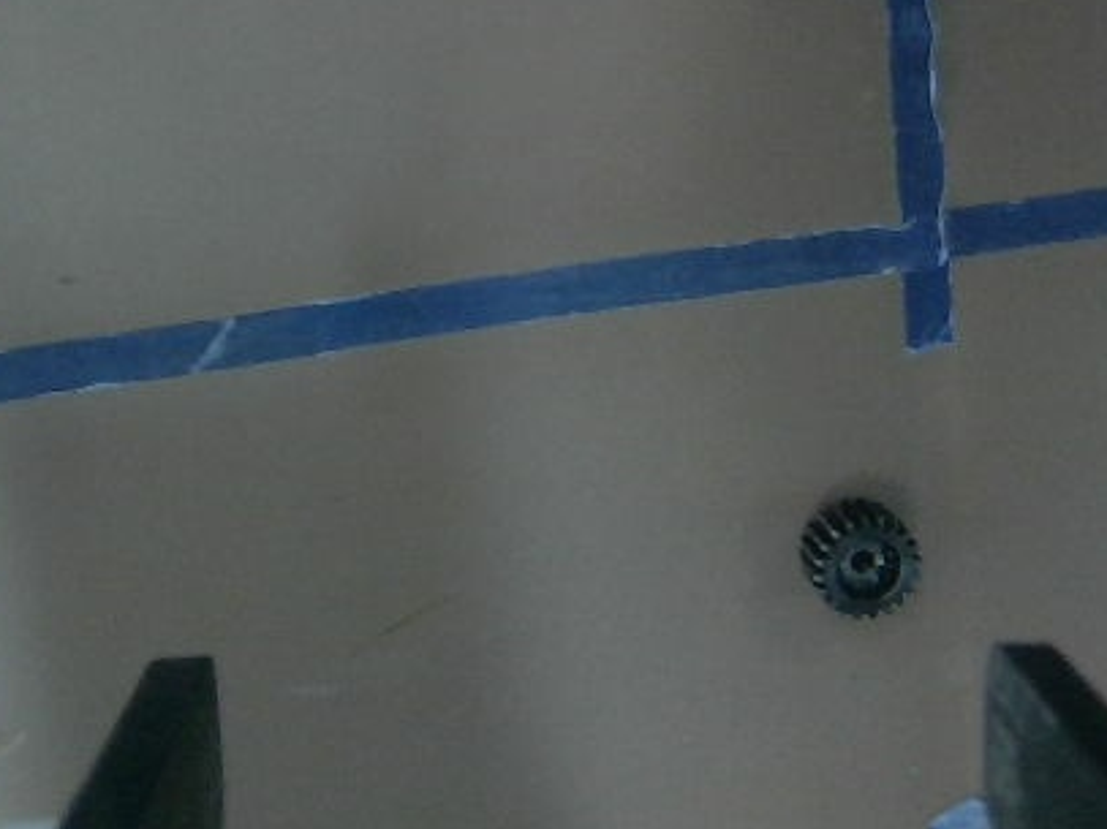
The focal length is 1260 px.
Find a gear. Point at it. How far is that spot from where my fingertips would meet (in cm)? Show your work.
Where the fingertips would meet: pixel (591, 679), depth ≈ 16.0 cm
Gear: pixel (858, 550), depth ≈ 25.4 cm
Forward = object depth − fingertip depth = 25.4 − 16.0 = 9.4 cm
Right of the fingertips ≈ 6.1 cm
Down from the fingertips ≈ 0.7 cm
Distance = √(forward² + right² + down²) = √(9.4² + 6.1² + 0.7²) = 11.2 cm
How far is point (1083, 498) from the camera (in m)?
0.261
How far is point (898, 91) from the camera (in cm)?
24.5
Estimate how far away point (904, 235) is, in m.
0.249
